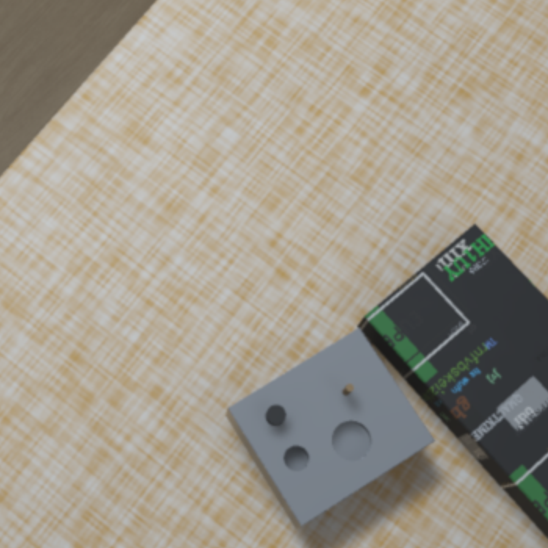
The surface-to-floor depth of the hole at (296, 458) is 0.9 cm.
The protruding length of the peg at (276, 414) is 0.7 cm.
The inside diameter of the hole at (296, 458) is 1.3 cm.
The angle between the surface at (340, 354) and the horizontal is 0 degrees.
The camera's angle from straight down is 17 degrees.
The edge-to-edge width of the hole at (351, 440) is 2.1 cm.
